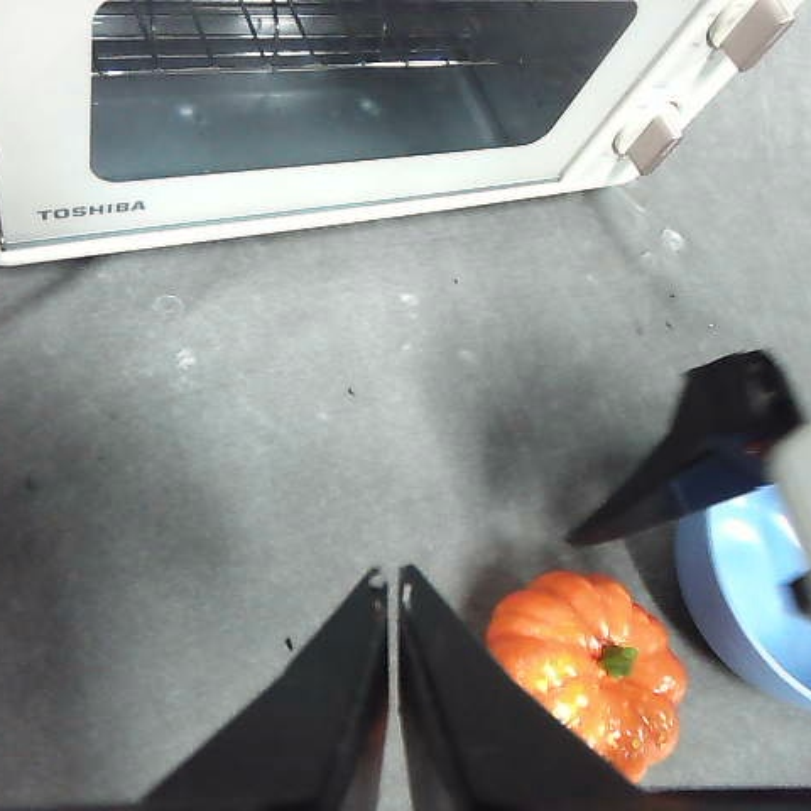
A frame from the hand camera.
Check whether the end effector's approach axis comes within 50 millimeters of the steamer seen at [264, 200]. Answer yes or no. no
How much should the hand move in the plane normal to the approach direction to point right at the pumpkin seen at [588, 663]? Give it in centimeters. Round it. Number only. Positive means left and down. (-7, 12)
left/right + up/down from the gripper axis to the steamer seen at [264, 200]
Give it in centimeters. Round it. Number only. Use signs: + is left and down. (6, -4)
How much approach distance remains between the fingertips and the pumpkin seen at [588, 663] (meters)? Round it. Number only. 0.13
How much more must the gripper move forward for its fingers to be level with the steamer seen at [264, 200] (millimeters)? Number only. 258
